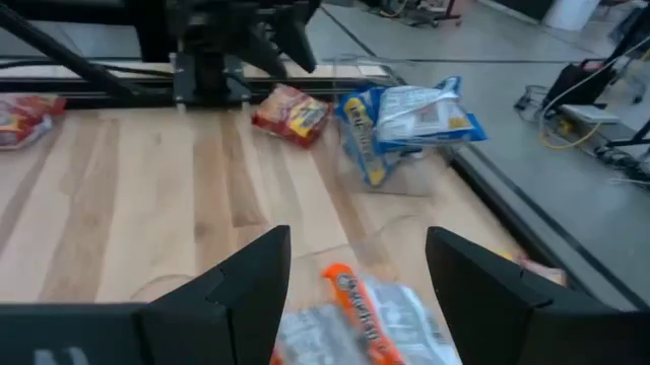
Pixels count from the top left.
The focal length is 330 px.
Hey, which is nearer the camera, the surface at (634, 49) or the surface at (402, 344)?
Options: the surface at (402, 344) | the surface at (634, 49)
the surface at (402, 344)
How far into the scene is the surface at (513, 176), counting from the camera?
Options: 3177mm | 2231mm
2231mm
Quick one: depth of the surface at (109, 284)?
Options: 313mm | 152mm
313mm
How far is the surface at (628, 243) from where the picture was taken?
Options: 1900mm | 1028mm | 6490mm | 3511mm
1900mm
